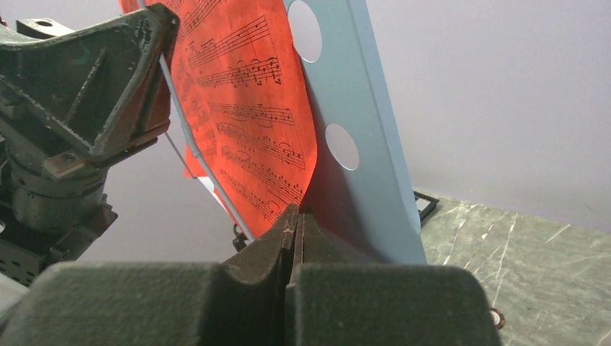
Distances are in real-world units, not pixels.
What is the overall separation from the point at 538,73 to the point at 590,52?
0.068 metres

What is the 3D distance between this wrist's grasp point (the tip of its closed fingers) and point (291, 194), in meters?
0.010

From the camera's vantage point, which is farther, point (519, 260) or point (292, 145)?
point (519, 260)

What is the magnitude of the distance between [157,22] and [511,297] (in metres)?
0.659

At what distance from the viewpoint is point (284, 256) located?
0.273 feet

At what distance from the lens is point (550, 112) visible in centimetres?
52.3

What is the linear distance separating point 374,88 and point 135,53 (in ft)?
0.427

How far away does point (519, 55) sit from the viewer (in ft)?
1.658

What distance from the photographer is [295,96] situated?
123 millimetres

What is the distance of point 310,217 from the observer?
0.399 ft

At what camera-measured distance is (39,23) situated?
0.657ft

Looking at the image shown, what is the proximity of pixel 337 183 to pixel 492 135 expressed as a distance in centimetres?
61.4

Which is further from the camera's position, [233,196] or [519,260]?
[519,260]

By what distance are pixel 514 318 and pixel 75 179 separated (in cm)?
64.2

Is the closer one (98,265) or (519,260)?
(98,265)

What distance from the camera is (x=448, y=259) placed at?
0.666 m

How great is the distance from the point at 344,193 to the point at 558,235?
2.223 ft

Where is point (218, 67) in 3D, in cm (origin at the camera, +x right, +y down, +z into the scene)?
(-5.4, -6.1, 18.1)

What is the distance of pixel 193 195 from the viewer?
0.821 meters

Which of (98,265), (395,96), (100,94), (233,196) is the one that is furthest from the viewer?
(395,96)

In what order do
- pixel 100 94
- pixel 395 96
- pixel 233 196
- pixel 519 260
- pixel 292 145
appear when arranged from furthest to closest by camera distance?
pixel 395 96
pixel 519 260
pixel 233 196
pixel 100 94
pixel 292 145

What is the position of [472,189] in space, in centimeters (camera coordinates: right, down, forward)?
(38.6, 4.2, 74.5)

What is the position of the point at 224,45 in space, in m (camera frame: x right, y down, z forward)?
(-0.045, -0.066, 0.162)

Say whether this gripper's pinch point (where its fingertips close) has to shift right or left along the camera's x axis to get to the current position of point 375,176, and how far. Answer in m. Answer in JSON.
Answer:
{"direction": "right", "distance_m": 0.028}

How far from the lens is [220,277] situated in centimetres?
3.7

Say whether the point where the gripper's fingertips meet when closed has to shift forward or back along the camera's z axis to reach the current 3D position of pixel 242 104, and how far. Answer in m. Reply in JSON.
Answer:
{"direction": "forward", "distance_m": 0.022}

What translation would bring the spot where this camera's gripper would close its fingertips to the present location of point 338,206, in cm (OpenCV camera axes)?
(1.8, -0.3, -1.0)
